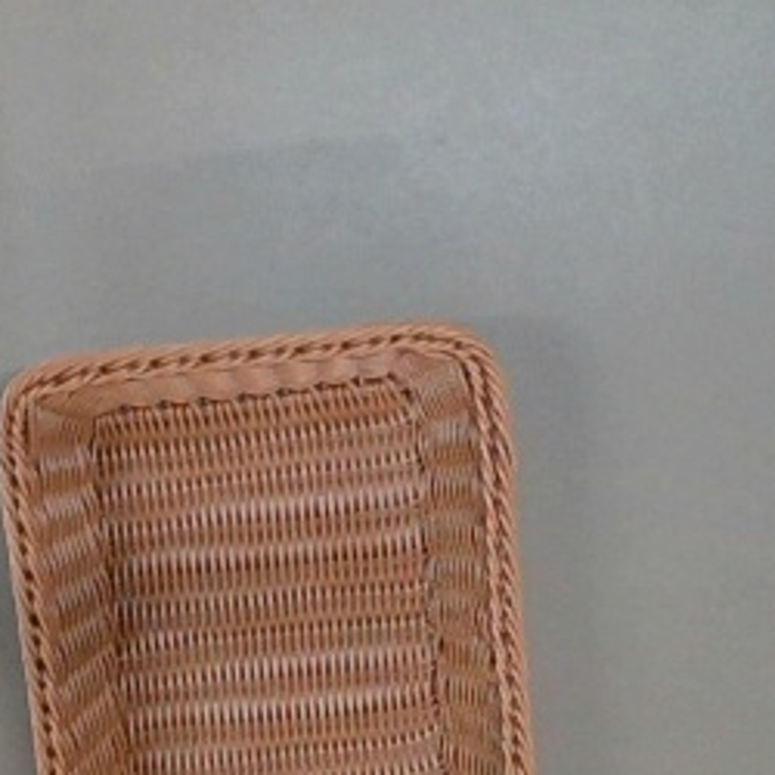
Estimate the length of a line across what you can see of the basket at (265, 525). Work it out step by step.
Real size ≈ 24.1 cm
Edges: (33, 694), (521, 648)
Size in pixels = √((521 − 33)² + (694 − 648)²) = 490 px
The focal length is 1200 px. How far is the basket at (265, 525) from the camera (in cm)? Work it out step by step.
Depth = focal length × real size ÷ size in pixels = 1200 × 24.1 ÷ 490 = 59.0 cm
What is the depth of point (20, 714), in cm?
64.5
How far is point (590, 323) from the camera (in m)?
0.620
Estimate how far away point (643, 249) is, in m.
0.615
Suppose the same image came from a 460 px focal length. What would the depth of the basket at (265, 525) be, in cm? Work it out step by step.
Depth = focal length × real size ÷ size in pixels = 460 × 24.1 ÷ 490 = 22.6 cm
